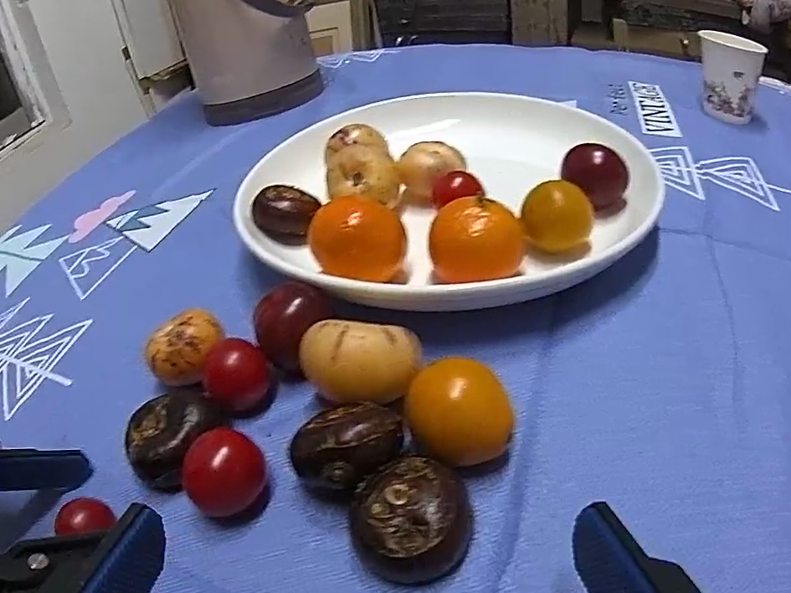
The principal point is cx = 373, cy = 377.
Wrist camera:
<question>I need the 3D location of the brown chestnut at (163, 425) in the camera's coordinate frame (x forward, y left, z up). What is it in cm?</question>
<answer>(19.9, 8.4, -2.4)</answer>
<question>In the camera's frame, with x forward, y left, z up, what is the (x, y, z) position of the paper cup in cm?</question>
<answer>(32.2, -33.6, 28.1)</answer>
